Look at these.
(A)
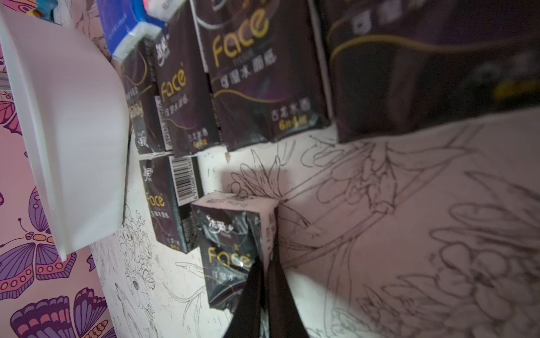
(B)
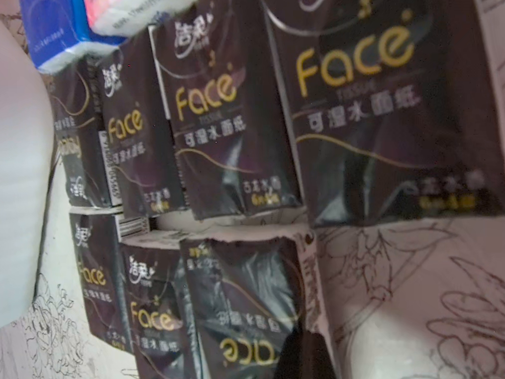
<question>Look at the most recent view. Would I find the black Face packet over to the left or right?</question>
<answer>left</answer>
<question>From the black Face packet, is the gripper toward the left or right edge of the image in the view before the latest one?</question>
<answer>right</answer>
